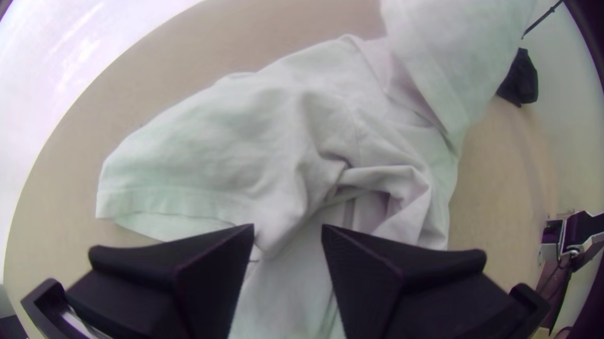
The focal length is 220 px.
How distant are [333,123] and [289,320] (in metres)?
0.14

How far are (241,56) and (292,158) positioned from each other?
0.11 meters

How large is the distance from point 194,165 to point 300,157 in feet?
0.21

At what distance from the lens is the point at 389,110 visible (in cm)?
14.5

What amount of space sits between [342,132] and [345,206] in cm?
4.8

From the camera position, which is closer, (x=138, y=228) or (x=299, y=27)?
(x=138, y=228)

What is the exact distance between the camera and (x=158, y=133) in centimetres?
12.0

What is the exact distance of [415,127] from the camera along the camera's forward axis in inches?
5.61

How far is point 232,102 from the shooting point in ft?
0.41

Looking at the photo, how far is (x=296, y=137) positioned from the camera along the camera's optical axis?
0.12m

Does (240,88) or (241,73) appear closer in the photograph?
(240,88)

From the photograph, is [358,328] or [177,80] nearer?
[358,328]

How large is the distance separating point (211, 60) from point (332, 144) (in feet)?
0.41

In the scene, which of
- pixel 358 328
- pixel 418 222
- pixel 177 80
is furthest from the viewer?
pixel 177 80

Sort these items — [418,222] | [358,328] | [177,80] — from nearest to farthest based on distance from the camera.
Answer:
[358,328]
[418,222]
[177,80]

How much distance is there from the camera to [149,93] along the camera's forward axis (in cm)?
15.0

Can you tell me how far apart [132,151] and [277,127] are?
0.10 m

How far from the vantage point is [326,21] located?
17.7cm

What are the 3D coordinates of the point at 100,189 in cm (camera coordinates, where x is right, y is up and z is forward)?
(-13.9, -1.2, 11.7)

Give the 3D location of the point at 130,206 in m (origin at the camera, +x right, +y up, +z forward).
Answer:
(-0.110, -0.023, 0.123)

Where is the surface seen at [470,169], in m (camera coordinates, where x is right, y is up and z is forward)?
(0.191, 0.005, 0.165)

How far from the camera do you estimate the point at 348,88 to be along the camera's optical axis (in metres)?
0.15

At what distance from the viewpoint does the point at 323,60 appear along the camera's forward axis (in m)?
0.16
